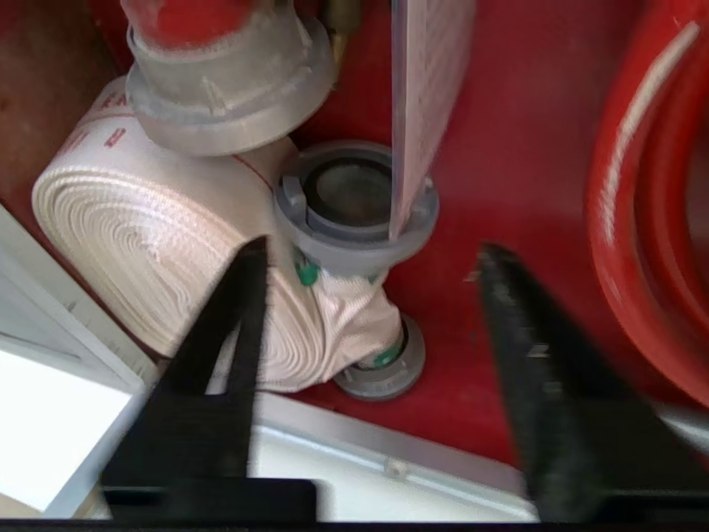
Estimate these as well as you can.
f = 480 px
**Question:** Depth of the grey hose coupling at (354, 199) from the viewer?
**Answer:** 0.336 metres

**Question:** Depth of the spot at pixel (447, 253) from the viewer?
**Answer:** 0.421 metres

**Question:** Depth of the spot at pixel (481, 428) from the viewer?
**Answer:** 0.491 metres

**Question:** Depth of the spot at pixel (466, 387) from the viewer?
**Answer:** 0.516 metres

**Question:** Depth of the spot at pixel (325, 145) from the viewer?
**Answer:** 0.355 metres

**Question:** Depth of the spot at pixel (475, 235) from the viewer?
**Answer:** 0.394 metres

